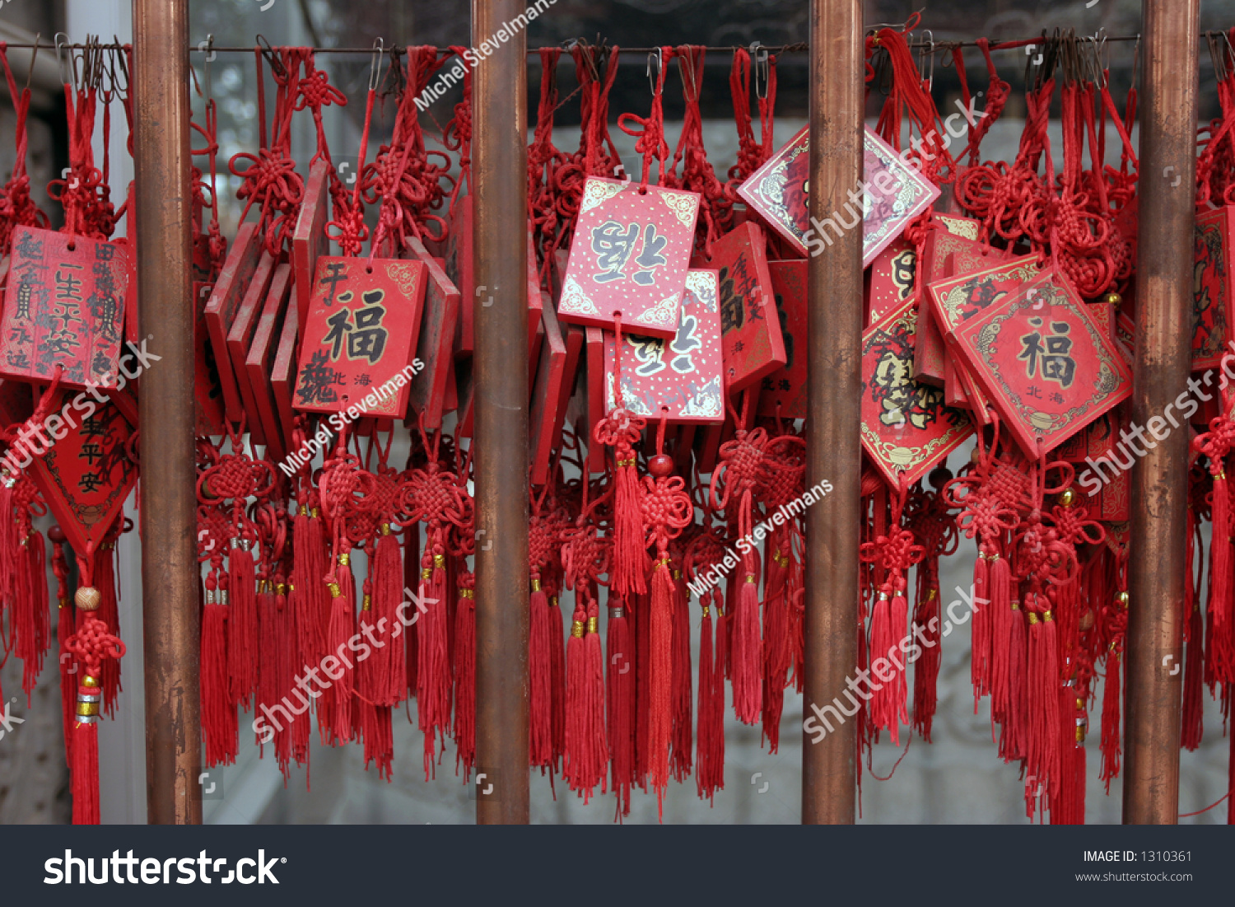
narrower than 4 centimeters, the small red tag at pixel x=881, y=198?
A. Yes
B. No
B
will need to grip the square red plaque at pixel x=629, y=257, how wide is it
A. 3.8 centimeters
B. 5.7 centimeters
B
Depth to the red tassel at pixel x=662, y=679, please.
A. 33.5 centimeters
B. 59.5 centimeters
B
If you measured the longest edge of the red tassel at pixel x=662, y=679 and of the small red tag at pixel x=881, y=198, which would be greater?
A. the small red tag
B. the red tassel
B
